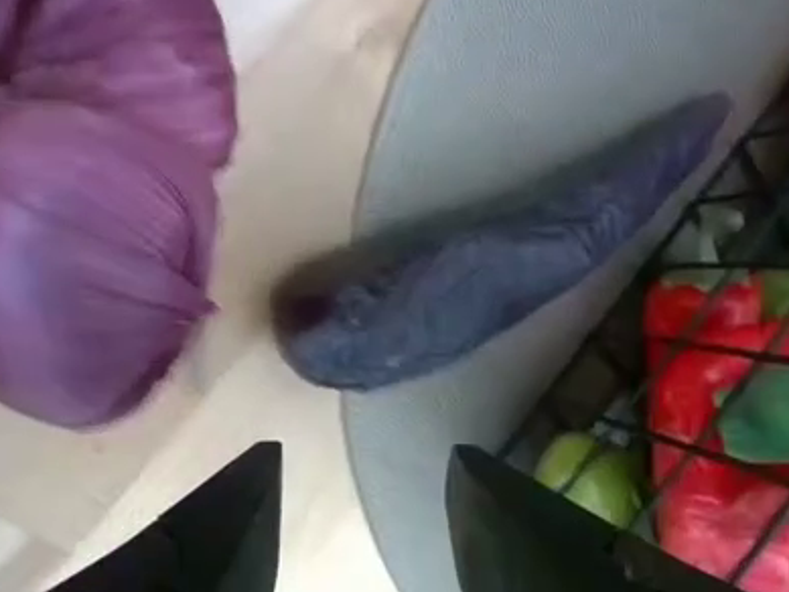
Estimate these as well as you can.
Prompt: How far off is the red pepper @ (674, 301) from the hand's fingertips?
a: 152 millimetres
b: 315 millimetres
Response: a

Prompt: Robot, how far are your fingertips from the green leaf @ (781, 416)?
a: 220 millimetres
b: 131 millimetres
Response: b

